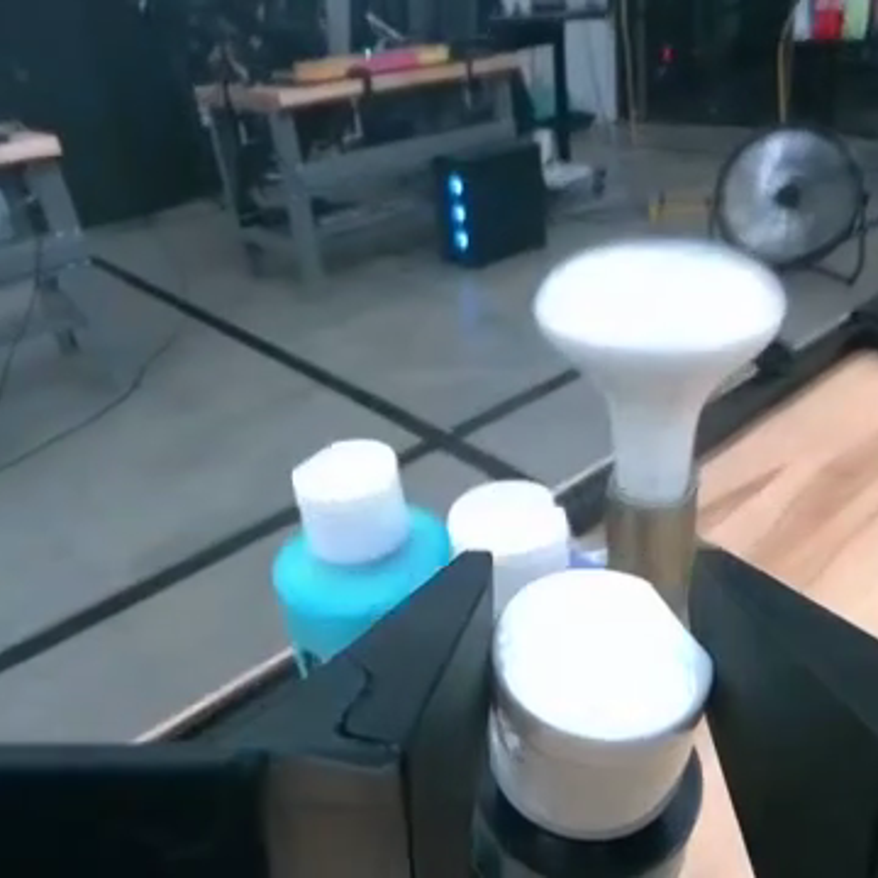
The real width of the white cap @ <349, 501> is roughly 2.5 centimetres.
The distance between the lens and the white cap @ <349, 501> is 19.8 centimetres.
As the crow flies, the white cap @ <349, 501> to the blue bottle @ <367, 549> is 1.5 centimetres.
Seen from the camera, the blue bottle lies at a depth of 20.4 centimetres.
